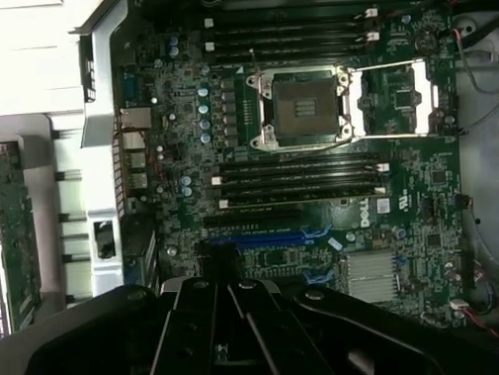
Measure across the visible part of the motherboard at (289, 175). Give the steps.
True size ≈ 24.6 cm
Endpoints: (283, 9), (294, 280)
Apparent size = sqrt((294 - 283)^2 + (280 - 9)^2) = 271 px
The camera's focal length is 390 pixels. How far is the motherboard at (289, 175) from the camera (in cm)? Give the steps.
Depth = focal length * true size / apparent size = 390 * 24.6 / 271 = 35.4 cm
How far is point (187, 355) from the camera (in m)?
0.074
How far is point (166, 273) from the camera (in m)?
0.355
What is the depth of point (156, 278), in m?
0.330
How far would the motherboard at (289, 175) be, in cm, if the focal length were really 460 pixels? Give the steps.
Depth = focal length * true size / apparent size = 460 * 24.6 / 271 = 41.8 cm
